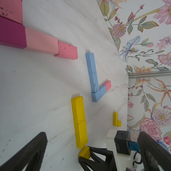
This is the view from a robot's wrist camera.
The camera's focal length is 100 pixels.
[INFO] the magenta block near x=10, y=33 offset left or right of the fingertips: left by 11.0 cm
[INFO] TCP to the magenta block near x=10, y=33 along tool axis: 8.0 cm
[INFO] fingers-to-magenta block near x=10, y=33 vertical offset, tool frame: up by 8.5 cm
